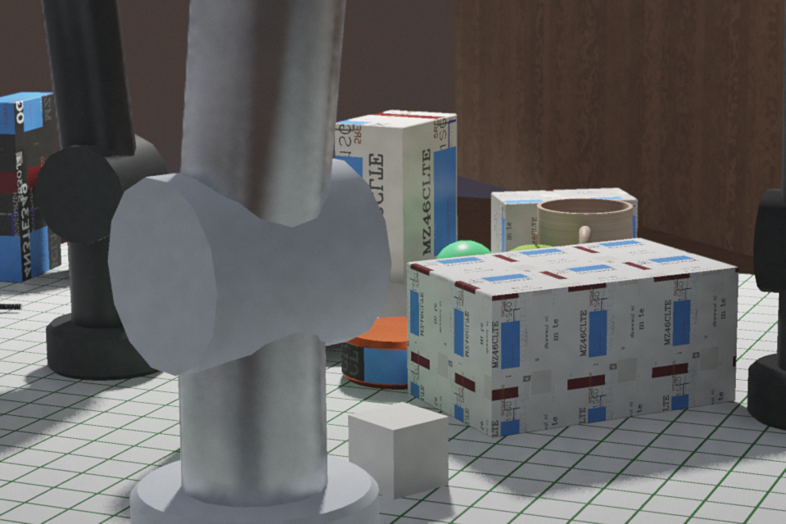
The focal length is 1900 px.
the cube at pixel <400, 448> z-depth (m):
1.10
more distant: pixel <651, 237> or pixel <559, 424>:
pixel <651, 237>
deeper object, pixel <221, 405> vs pixel <621, 314>:
pixel <621, 314>
depth at the box at pixel <571, 334> (m):
1.24
